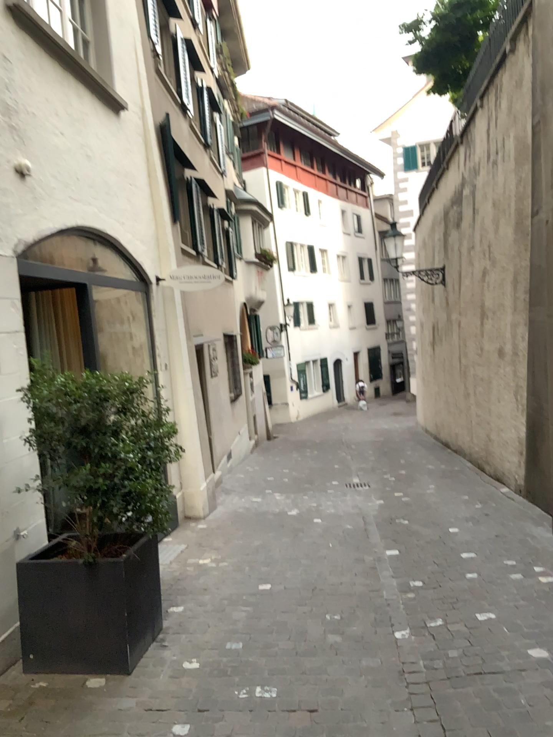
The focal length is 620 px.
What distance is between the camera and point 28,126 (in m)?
4.09

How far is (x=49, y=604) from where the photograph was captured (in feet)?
10.9

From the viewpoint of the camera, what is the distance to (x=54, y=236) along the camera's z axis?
4379 millimetres

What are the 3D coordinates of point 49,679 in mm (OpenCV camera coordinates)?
(-1197, 1640, 3236)

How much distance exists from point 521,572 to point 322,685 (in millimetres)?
1961

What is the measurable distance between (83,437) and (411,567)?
2.68 m

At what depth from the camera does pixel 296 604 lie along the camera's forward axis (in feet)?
13.3

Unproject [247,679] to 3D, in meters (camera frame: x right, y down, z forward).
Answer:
(-0.15, 1.58, 3.11)

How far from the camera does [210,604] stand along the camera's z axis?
4.11 metres

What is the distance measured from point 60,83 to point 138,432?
2928mm

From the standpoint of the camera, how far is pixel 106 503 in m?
3.30

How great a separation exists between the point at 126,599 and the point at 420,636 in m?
1.65

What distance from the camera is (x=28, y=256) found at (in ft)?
13.2

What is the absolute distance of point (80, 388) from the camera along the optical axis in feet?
10.7

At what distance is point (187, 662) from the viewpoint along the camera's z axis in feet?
10.9

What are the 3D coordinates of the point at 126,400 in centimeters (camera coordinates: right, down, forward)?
(-88, 20, 360)
